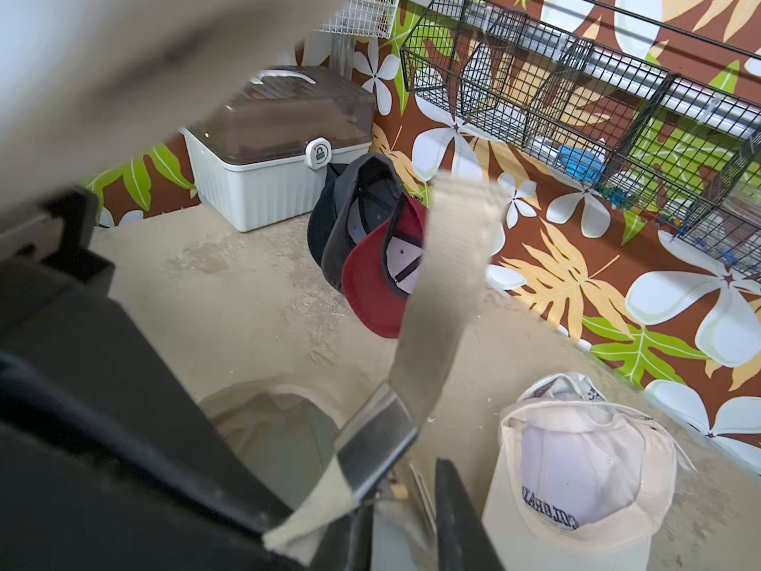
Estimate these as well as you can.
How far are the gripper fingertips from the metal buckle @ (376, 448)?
0.9 inches
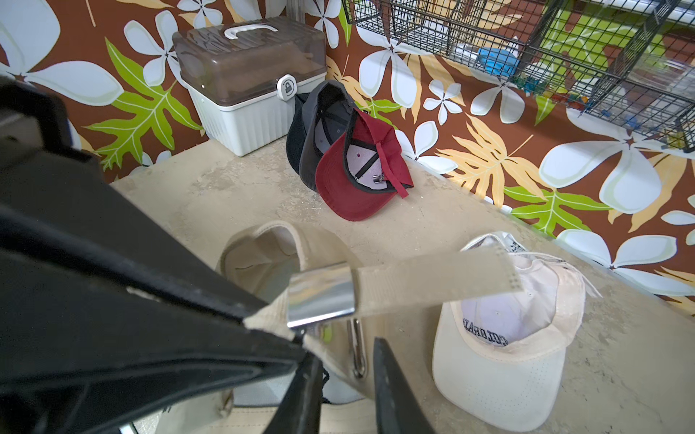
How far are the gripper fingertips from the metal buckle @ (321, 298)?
1.5 inches
